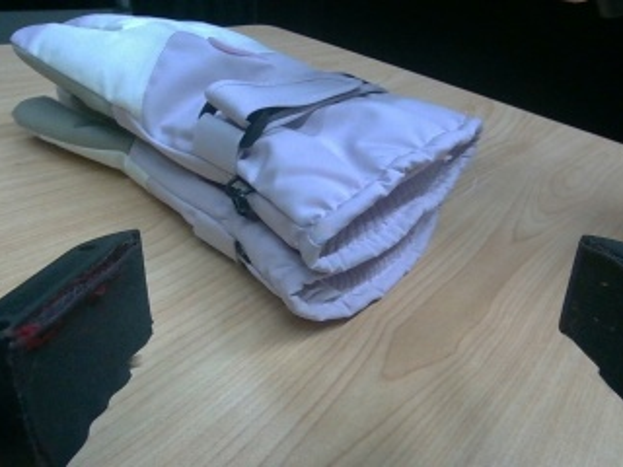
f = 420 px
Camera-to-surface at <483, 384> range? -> ~0.155 m
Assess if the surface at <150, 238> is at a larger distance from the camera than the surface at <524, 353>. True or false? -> true
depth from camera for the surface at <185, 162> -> ~0.182 m
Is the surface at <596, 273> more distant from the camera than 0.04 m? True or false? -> true
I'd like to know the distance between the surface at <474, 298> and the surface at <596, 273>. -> ~0.116 m
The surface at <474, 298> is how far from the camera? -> ~0.193 m
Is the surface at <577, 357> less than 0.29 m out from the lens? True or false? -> true
